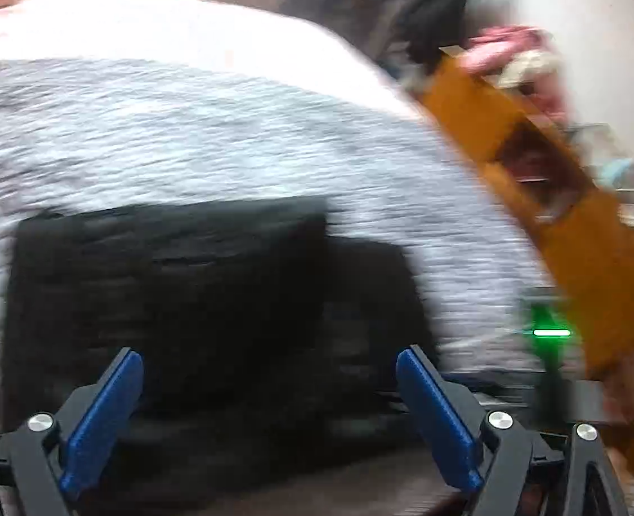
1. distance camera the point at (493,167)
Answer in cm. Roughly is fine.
192 centimeters
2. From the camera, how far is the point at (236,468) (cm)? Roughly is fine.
21 centimeters
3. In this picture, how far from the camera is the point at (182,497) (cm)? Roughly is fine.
18 centimeters
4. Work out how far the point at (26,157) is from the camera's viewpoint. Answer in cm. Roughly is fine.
29 centimeters
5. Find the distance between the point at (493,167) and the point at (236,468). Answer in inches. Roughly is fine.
86 inches
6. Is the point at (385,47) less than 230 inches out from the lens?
Yes
